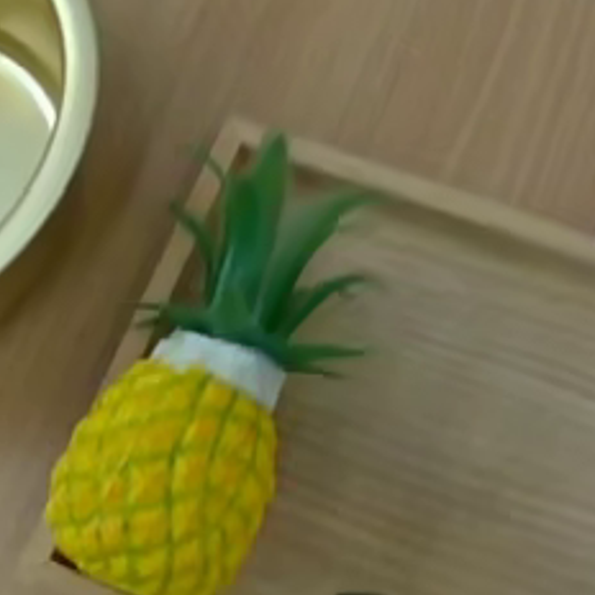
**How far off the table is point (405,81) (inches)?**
0.0 in.

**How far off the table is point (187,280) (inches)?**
0.6 in.

